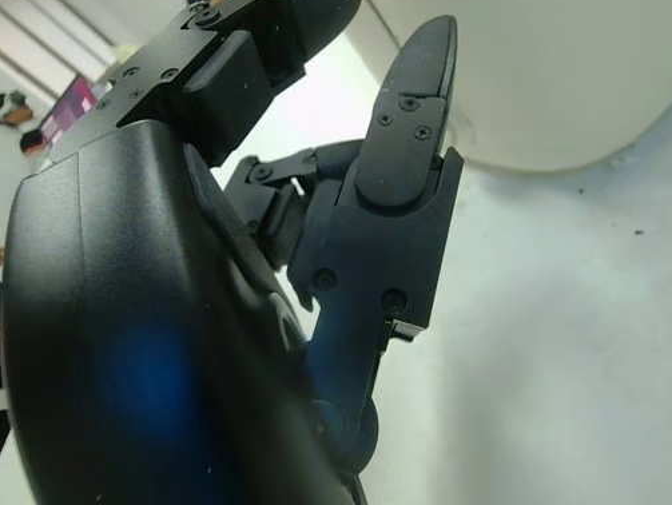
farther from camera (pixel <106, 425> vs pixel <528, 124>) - pixel <528, 124>
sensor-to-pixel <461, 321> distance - 185 mm
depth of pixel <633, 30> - 149 mm
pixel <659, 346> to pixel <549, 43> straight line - 111 mm
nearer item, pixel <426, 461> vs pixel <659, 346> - pixel <659, 346>
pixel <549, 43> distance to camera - 148 mm
